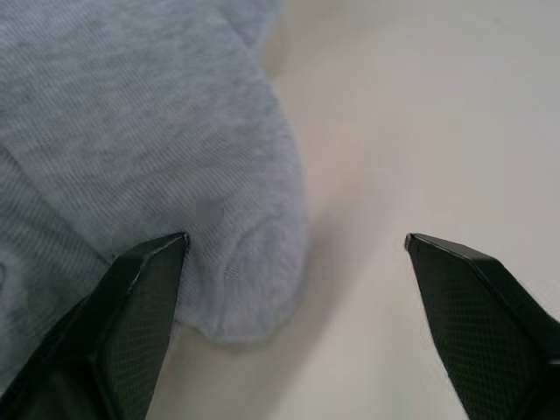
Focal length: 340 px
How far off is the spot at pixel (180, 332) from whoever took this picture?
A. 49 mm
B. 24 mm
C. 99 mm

C

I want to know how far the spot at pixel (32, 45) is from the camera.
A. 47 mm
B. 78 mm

B

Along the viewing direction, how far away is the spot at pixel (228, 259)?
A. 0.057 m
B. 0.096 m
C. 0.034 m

B

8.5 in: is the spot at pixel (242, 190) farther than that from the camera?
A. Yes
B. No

B

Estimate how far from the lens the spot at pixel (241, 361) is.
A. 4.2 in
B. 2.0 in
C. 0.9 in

A

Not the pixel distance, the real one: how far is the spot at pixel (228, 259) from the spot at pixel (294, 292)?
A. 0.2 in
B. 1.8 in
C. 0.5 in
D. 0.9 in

D

